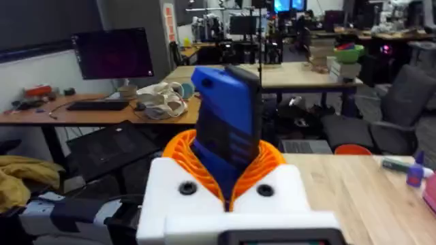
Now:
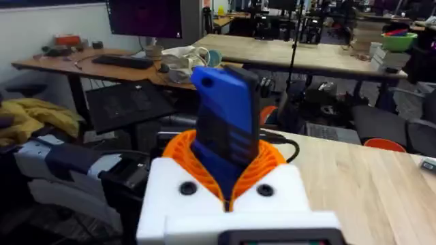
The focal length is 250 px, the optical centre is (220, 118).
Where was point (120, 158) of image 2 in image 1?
[120, 203]
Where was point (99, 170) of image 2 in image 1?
[104, 217]
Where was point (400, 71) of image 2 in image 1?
[355, 80]
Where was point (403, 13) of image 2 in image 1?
[351, 25]
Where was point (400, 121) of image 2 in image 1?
[363, 125]
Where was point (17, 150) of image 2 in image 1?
[21, 211]
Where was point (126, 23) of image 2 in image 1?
[97, 68]
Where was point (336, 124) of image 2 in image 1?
[310, 135]
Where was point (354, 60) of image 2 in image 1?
[315, 75]
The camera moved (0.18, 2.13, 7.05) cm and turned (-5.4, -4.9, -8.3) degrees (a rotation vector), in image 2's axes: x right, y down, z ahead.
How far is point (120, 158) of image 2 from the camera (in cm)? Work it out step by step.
Match in image 1: (120, 203)
Lens distortion: small
Without the rotation = (120, 203) rotated by (5.4, 4.9, 8.3) degrees = (137, 163)
Disparity in x = 137 - 120 = 17 px
Pixels from centre = 137 - 220 = -83 px
Depth = (focal length · move right - pixels from centre · move ahead) / disparity = (250 · 0.18 - (-83) · 7.05) / 17 = (45 - (-585.15)) / 17 = 630.15 / 17 = 37.1 cm
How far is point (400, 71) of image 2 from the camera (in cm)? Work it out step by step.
Match in image 1: (355, 80)
Lens distortion: small
Without the rotation = (355, 80) rotated by (5.4, 4.9, 8.3) degrees = (393, 76)
Disparity in x = 393 - 400 = -7 px, too small to triangulate
Estimated depth ≈ 183.9 cm
